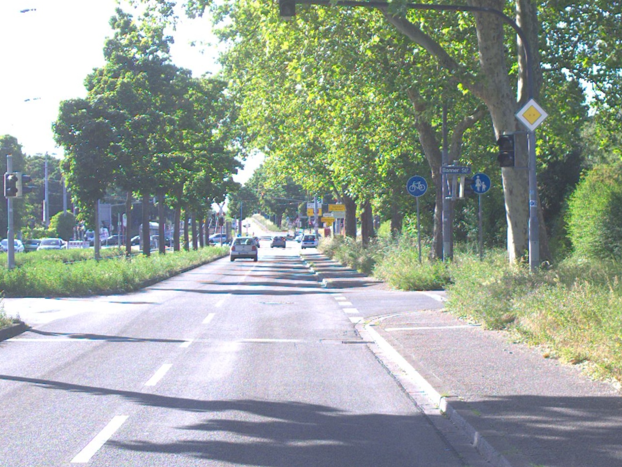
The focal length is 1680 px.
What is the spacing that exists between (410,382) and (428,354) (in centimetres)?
259

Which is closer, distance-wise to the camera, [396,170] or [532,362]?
[532,362]

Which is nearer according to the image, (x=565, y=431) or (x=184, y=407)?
(x=565, y=431)

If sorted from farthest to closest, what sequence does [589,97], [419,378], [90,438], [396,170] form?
[396,170], [589,97], [419,378], [90,438]

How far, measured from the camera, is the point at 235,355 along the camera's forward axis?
20.8m

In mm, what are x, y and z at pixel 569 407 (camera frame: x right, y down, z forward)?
(2102, 1407, 13672)

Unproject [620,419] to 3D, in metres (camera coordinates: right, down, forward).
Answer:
(2.34, 1.39, 12.68)

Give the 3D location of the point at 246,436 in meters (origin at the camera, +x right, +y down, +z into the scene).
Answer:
(-0.48, 1.50, 12.47)

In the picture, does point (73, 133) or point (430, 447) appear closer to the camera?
point (430, 447)

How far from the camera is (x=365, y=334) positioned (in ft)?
83.3

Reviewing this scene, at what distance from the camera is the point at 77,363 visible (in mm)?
19618

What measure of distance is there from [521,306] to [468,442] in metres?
11.8

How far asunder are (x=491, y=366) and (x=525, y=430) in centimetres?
563

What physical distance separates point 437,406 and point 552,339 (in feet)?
18.1

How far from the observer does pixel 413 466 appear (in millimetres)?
10992

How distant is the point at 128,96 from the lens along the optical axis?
193 ft

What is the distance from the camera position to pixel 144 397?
15528 mm

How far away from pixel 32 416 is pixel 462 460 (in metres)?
4.21

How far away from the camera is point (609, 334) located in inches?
703

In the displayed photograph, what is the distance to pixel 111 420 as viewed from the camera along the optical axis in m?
13.6

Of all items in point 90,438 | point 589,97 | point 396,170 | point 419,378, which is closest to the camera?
point 90,438

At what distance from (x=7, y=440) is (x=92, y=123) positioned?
3799cm

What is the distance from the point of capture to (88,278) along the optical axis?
4171 centimetres
